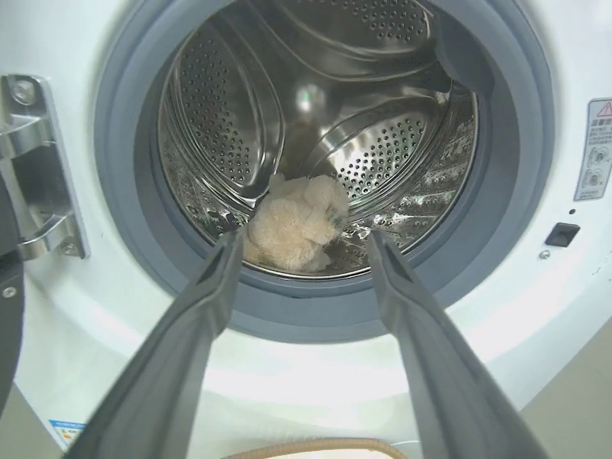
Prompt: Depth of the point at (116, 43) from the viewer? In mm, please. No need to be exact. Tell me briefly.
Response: 178 mm from the camera.

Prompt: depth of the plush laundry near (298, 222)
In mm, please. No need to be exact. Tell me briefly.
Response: About 424 mm from the camera.

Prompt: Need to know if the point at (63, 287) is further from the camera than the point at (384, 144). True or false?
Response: false

